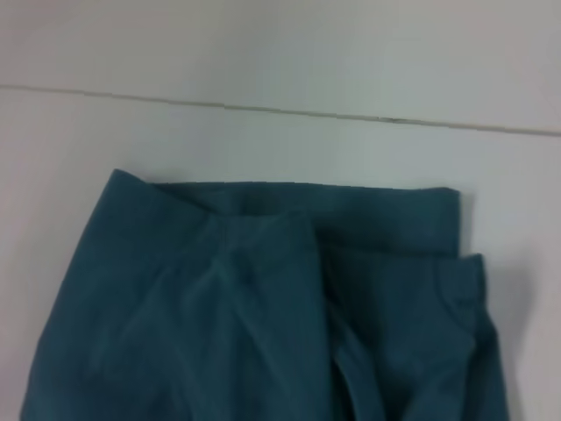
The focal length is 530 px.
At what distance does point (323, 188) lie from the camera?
0.377 metres

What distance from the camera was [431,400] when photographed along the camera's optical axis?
0.928 ft

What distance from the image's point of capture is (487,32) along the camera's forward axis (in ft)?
1.309

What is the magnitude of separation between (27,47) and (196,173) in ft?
0.954

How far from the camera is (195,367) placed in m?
0.311

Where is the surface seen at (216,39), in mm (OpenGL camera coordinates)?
(-63, 158, -486)

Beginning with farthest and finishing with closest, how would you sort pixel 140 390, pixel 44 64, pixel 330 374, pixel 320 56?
1. pixel 44 64
2. pixel 320 56
3. pixel 140 390
4. pixel 330 374

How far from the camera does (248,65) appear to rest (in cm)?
45.9

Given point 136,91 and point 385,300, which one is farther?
point 136,91

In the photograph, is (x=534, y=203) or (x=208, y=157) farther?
(x=208, y=157)

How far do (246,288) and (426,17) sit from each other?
267 mm

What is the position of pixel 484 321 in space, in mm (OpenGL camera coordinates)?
(112, -61, -302)

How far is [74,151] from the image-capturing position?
1.556ft

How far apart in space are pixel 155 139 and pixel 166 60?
89 millimetres

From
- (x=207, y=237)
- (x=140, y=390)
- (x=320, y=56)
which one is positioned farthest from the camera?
(x=320, y=56)

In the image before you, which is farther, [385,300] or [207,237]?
[207,237]

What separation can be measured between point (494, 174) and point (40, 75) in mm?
442

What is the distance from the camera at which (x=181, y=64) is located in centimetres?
48.5

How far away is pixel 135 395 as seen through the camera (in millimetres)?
325

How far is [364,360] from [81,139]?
1.077 feet

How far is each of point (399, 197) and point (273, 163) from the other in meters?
0.102

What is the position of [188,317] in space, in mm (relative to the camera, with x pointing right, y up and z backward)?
(-60, -64, -326)

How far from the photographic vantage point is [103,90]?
500mm
